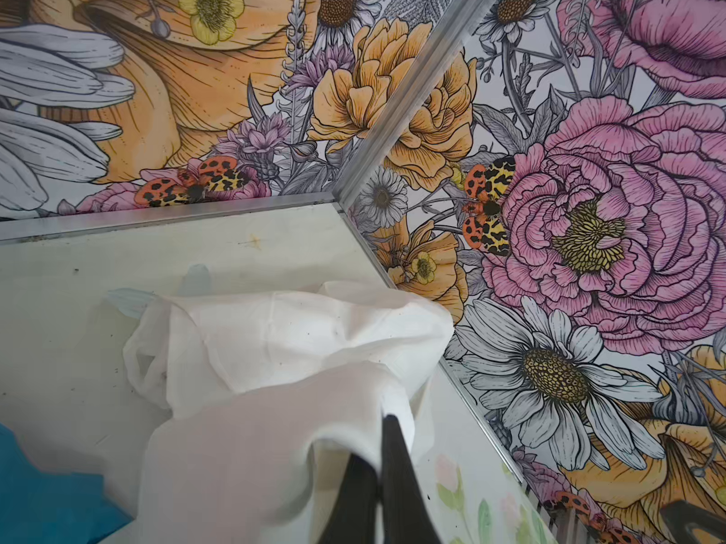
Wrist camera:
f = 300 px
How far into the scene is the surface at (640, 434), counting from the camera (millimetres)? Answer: Somewhere near 453 millimetres.
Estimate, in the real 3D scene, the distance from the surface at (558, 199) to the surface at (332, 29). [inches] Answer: Roughly 15.3 inches.
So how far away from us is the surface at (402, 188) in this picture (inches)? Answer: 24.4 inches.
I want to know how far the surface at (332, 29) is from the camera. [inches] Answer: The depth is 14.9 inches.
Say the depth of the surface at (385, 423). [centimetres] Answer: Depth: 8.9 centimetres.
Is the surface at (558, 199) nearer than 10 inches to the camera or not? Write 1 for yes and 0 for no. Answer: 0
